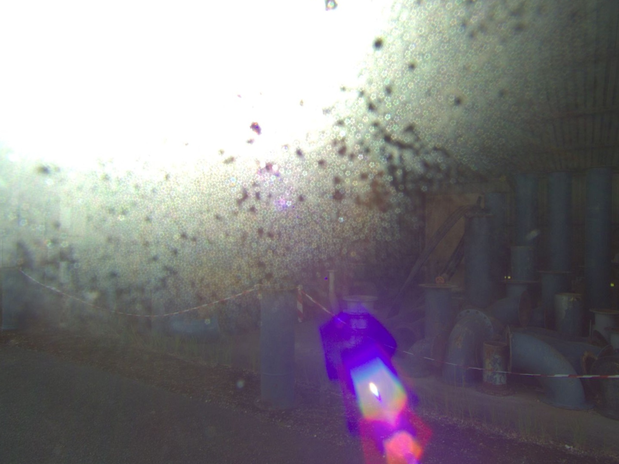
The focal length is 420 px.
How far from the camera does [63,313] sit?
711 centimetres

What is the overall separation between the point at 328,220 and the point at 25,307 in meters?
15.3

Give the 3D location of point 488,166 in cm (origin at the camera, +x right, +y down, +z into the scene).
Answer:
(667, -233, 1581)

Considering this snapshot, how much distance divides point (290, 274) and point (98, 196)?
5.81 metres

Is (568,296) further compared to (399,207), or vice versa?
(399,207)

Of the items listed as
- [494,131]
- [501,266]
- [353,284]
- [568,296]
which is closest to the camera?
[568,296]

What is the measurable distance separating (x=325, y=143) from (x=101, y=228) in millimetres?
7471

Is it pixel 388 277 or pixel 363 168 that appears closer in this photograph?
pixel 388 277

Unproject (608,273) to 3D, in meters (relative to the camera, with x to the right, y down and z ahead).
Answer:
(4.20, 0.56, 5.97)

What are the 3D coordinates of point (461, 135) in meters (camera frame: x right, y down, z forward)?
(4.56, -2.80, 12.73)

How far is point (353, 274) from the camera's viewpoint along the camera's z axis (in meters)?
10.6

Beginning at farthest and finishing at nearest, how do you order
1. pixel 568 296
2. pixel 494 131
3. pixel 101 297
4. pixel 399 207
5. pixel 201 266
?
pixel 399 207
pixel 494 131
pixel 101 297
pixel 201 266
pixel 568 296

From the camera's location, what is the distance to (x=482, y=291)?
613 cm

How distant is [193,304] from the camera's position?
676 cm

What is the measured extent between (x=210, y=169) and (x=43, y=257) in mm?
10788

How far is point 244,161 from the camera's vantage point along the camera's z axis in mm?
16957

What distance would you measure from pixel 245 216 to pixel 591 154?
38.4ft

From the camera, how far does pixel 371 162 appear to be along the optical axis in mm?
16108

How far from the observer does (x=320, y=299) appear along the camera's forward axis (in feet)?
26.7

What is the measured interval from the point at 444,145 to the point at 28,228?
11762 millimetres

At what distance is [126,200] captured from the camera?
1156cm

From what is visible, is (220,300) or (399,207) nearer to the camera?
(220,300)

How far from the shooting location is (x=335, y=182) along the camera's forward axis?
19871mm
